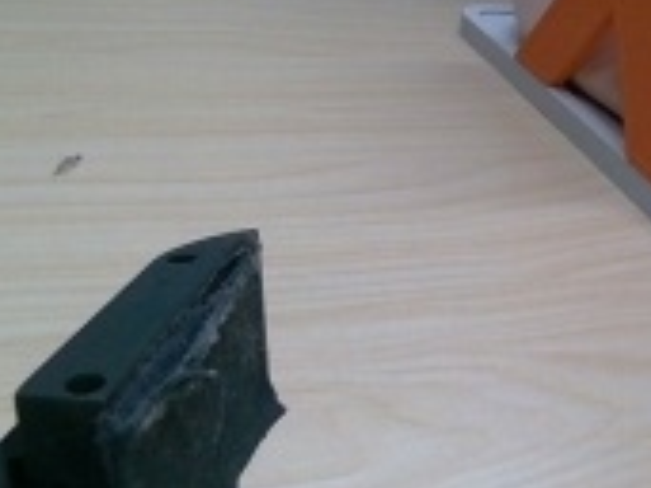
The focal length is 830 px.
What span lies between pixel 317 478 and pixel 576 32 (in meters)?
0.232

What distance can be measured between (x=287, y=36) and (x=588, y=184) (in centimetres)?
18.5

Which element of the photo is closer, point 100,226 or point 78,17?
point 100,226

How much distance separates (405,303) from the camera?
24.3cm

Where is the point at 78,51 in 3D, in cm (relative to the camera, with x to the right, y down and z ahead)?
(-10.5, -8.4, 38.8)

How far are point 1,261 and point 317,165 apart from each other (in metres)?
0.110

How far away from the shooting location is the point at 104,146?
12.38 inches

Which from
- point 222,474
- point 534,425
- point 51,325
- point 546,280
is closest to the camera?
point 222,474

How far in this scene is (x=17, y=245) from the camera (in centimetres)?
25.9

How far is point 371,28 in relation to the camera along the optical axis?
452 mm

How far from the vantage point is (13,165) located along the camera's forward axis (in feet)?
0.983

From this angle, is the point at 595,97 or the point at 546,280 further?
the point at 595,97

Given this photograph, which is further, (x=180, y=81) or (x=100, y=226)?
(x=180, y=81)

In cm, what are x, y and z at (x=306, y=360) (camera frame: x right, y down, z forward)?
(-0.4, 3.0, 22.2)

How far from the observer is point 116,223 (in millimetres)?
273

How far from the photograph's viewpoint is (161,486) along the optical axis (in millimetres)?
75

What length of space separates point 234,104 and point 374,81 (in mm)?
70

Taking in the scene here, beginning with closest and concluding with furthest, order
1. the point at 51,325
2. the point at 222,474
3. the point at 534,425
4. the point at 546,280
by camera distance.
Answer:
the point at 222,474 < the point at 534,425 < the point at 51,325 < the point at 546,280

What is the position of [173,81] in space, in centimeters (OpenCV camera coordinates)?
(-6.2, -6.9, 37.0)

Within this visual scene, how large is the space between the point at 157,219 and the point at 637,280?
6.13 inches

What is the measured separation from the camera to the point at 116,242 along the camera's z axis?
0.863 ft

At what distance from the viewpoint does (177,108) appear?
346 millimetres

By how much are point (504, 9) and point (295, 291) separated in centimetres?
28.8
